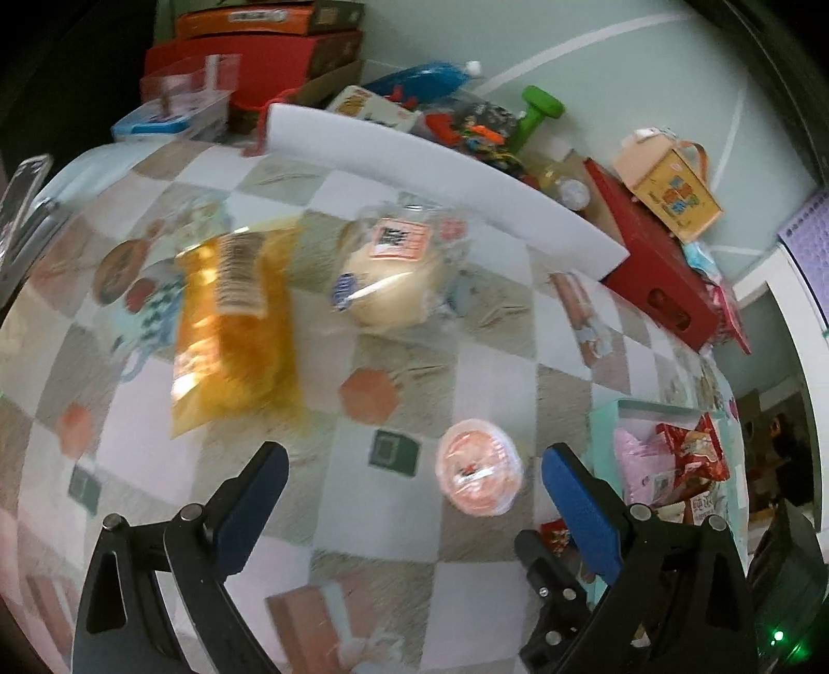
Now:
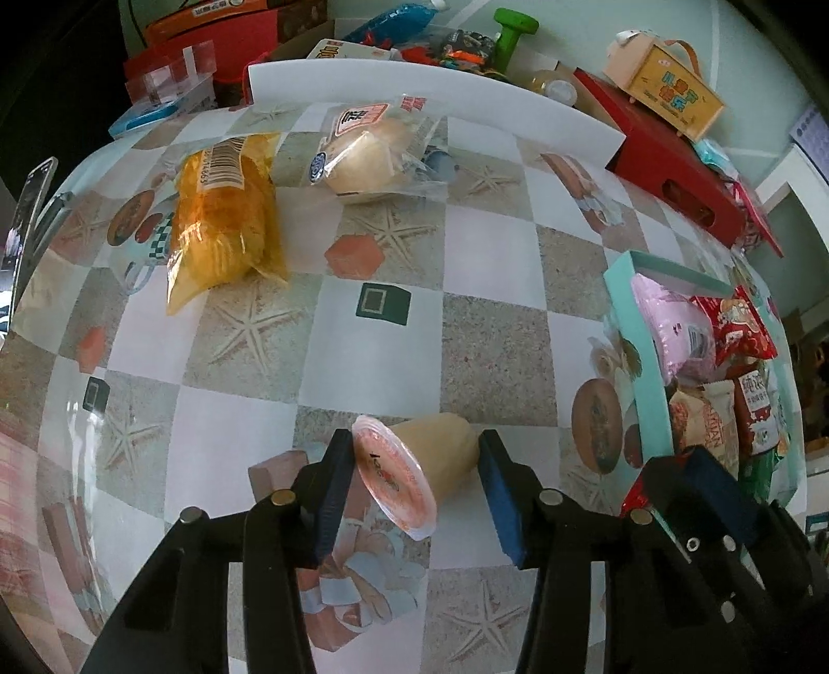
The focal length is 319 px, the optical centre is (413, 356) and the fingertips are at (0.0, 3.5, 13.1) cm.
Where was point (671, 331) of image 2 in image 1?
[639, 482]
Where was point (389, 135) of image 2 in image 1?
[429, 277]
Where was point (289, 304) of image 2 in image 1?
[301, 444]
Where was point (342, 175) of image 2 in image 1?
[371, 310]
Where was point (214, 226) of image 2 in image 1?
[235, 370]
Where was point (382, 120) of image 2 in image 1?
[423, 256]
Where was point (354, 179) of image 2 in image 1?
[383, 316]
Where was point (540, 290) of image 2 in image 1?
[532, 436]
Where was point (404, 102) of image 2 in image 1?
[445, 227]
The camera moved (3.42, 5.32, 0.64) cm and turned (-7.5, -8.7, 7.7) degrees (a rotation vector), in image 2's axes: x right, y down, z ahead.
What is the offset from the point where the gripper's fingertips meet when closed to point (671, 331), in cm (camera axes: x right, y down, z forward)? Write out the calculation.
Same point in image 1: (639, 482)
Lens distortion: too large to triangulate
Estimated depth ≈ 13.0 cm
Right of the camera ≈ 13.9 cm
Down from the camera ≈ -1.4 cm
From the fingertips = (right, down, depth) − fingertips = (13.9, -1.4, 13.0) − (0.0, 3.5, 13.1) = (13.9, -4.9, -0.1) cm
Between the fingers? no
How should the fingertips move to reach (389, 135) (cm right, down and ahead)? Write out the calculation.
Same point in image 1: (429, 277)
Lens distortion: too large to triangulate
Estimated depth ≈ 13.3 cm
Right of the camera ≈ -1.2 cm
Down from the camera ≈ -11.2 cm
From the fingertips = (right, down, depth) − fingertips = (-1.2, -11.2, 13.3) − (0.0, 3.5, 13.1) = (-1.2, -14.7, 0.2) cm
Between the fingers? no
